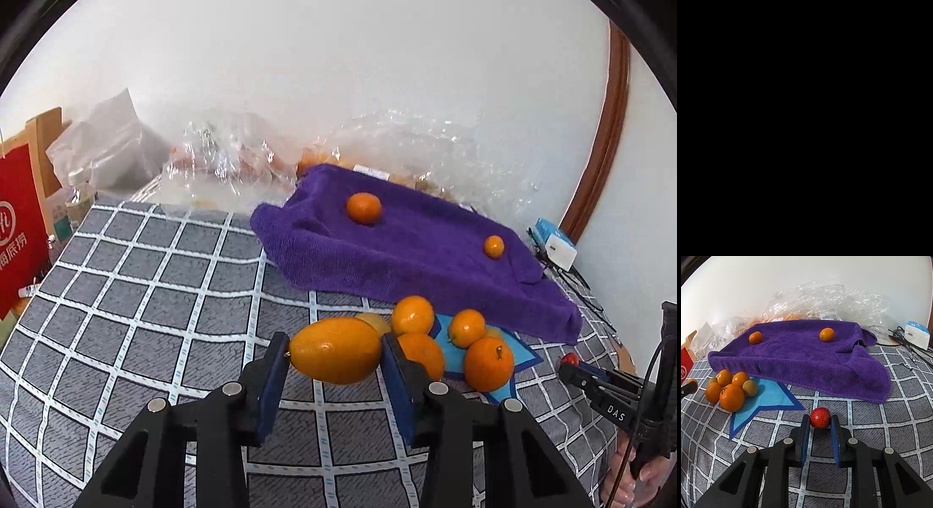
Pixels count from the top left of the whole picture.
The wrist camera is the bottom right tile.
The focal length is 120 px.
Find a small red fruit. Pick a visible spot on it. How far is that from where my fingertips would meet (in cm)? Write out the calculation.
Where the fingertips would meet: at (821, 420), depth: about 12.9 cm
Small red fruit: at (820, 417), depth: about 11.0 cm
Ahead = object depth - fingertip depth = 11.0 - 12.9 = -1.9 cm
Right of the fingertips: about -0.1 cm
Down from the fingertips: about -0.8 cm
Distance = sqrt(ahead^2 + right^2 + down^2) = sqrt((-1.9)^2 + (-0.1)^2 + (-0.8)^2) = 2.1 cm
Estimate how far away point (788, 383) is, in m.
0.174
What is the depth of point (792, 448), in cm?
7.1
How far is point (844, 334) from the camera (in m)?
0.272
